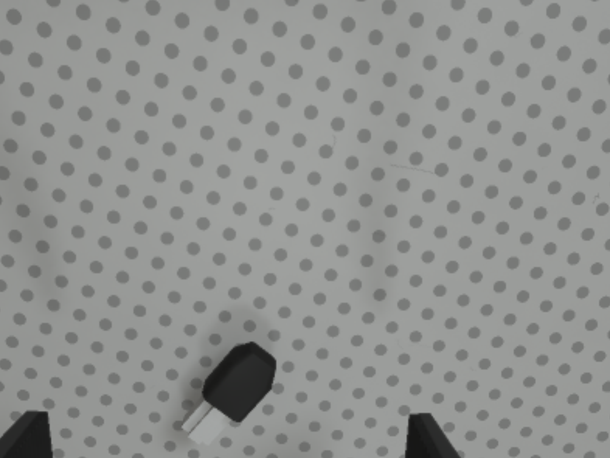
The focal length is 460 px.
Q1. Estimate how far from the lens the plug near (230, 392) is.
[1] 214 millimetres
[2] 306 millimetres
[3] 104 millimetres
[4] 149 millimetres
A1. 4

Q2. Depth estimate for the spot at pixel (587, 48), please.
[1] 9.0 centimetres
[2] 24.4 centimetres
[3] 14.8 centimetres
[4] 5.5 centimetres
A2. 3

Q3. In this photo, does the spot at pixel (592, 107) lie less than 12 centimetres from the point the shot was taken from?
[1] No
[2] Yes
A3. 1

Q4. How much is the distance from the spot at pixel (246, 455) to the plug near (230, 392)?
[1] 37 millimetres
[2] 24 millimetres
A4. 1

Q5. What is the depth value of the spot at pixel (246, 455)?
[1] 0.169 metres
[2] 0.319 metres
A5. 1

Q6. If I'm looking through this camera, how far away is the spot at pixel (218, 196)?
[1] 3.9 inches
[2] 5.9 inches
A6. 2

